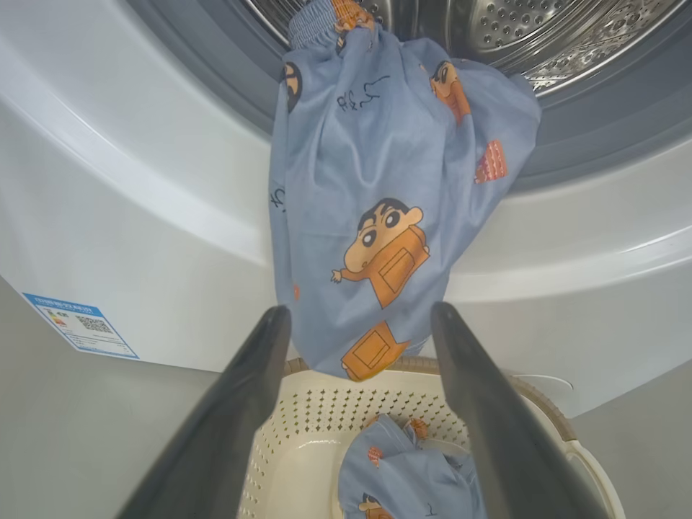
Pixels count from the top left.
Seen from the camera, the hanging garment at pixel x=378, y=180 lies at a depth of 16cm.
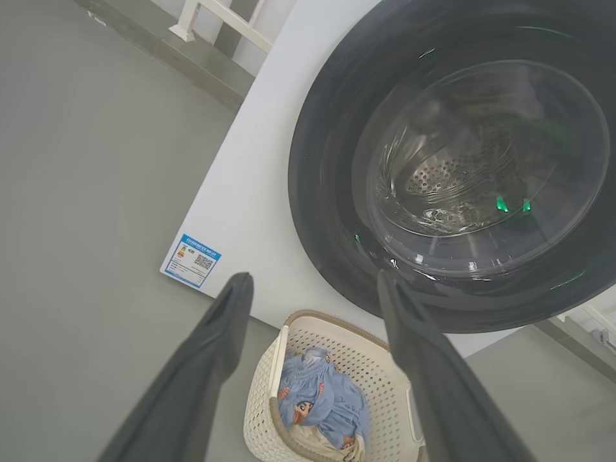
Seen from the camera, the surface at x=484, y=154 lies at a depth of 40cm.
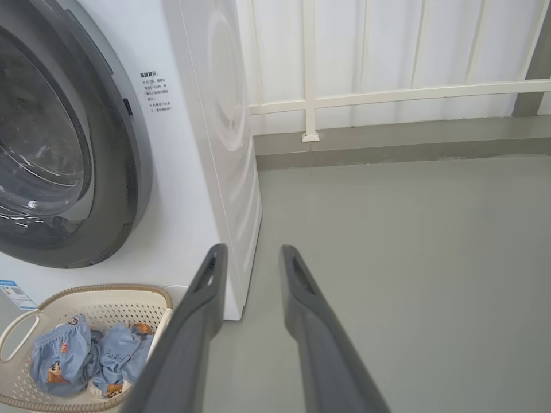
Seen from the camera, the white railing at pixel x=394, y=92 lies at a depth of 111cm.
